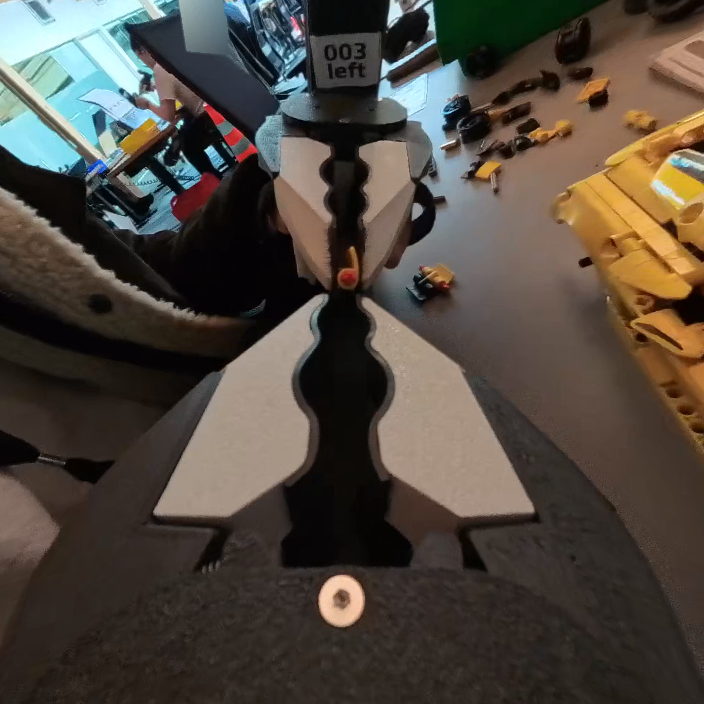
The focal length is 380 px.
Query: Tell me if the spot at pixel (687, 9) is beyond 60 cm from the camera.
Result: No.
Query: What is the distance between the spot at pixel (520, 395) and the spot at pixel (209, 219), measured point to point (cm)? Roughly is fine.
Result: 28
Query: Find the distance between the spot at pixel (476, 521) and the camera. I need it in cm. Roughly is fine.
Result: 6
Query: How far does the camera sit from the spot at pixel (179, 321) (cm)? Roughly is fine.
Result: 27
Query: Camera distance of the spot at pixel (520, 395) (cm)? Roughly is fine.
Result: 20
